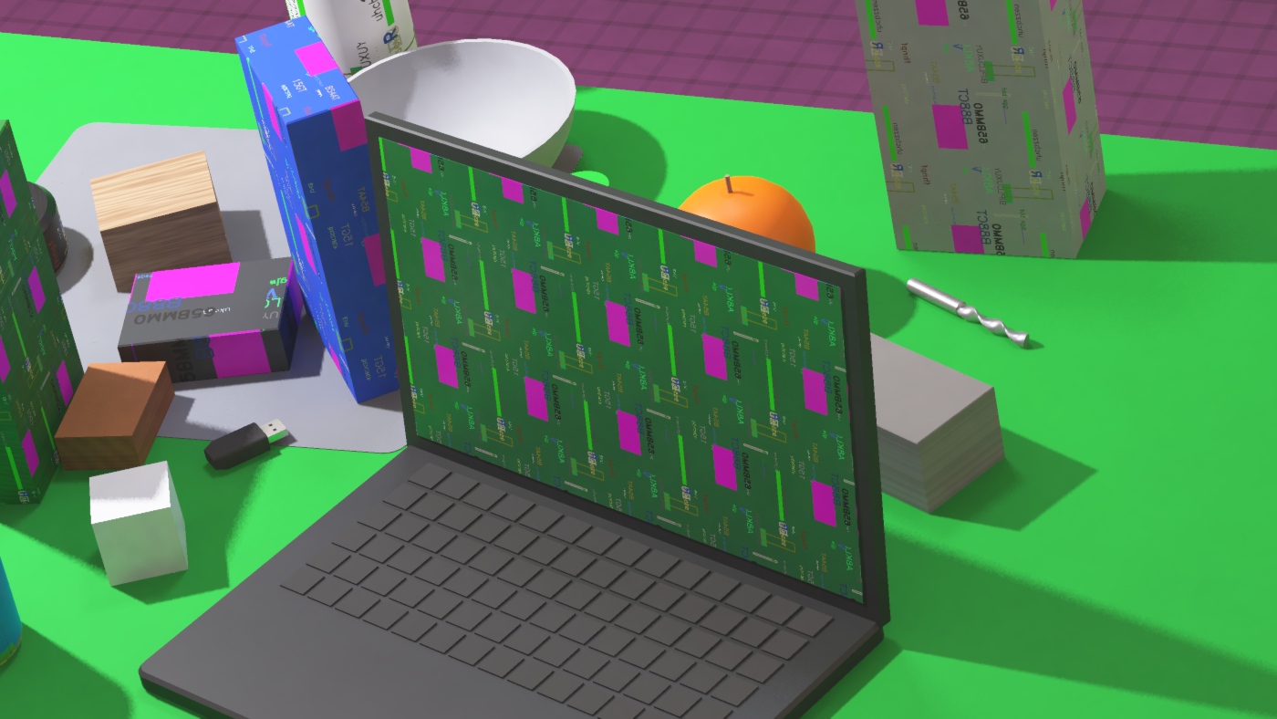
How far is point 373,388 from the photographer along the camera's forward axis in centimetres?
238.7

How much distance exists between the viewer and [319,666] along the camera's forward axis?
2.195 metres

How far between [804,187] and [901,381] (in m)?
0.262

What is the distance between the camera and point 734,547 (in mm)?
2194

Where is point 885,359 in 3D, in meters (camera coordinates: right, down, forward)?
(0.122, 0.000, 2.266)

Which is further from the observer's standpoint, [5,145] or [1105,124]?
[1105,124]

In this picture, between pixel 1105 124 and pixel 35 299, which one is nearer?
pixel 35 299

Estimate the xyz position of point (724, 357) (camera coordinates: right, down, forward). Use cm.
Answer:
(4.0, -0.1, 213.9)

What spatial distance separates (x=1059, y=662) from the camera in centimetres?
212.1

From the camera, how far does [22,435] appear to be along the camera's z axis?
2344mm

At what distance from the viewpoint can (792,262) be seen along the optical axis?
2.080 metres

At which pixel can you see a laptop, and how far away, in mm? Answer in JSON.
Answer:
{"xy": [576, 473], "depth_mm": 2251}

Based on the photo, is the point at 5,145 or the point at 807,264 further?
the point at 5,145

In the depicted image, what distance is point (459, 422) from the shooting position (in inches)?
90.37

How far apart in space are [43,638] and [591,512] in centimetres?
28.0

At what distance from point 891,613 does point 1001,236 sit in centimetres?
29.6

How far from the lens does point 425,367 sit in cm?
229.4

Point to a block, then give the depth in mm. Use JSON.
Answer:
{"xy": [114, 416], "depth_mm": 2380}

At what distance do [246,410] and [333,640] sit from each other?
230 mm
